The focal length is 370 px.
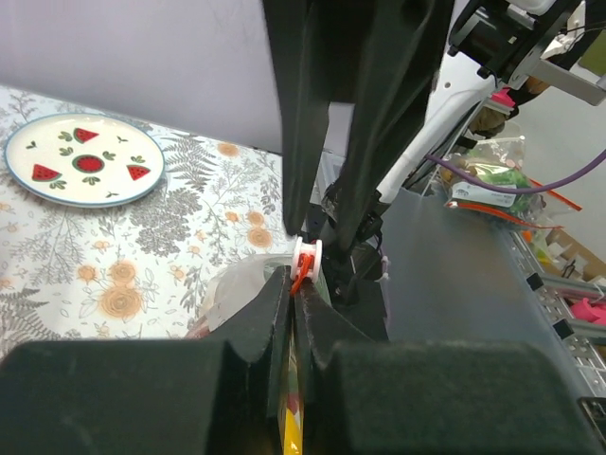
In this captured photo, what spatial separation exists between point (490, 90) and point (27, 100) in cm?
68.6

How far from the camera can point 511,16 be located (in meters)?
0.40

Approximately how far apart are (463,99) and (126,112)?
58.2 centimetres

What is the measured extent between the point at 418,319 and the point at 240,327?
0.55 metres

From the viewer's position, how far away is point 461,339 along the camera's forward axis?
58.6 cm

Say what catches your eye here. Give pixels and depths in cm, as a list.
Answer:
- white zip slider (309,257): 13.9 cm

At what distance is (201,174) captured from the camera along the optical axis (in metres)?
0.62

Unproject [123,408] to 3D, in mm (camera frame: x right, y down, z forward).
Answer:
(-14, 14, 30)

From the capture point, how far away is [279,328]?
88 mm

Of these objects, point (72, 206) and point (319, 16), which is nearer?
point (319, 16)

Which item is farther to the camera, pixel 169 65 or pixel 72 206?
pixel 169 65

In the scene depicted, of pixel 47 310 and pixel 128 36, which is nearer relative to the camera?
pixel 47 310

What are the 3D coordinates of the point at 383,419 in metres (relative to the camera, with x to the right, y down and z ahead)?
(0.007, 0.015, 0.029)

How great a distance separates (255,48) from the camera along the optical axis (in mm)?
633

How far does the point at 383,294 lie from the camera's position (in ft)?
1.93

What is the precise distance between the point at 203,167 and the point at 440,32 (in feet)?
1.78

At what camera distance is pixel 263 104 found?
0.71m

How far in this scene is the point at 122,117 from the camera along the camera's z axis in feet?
2.20
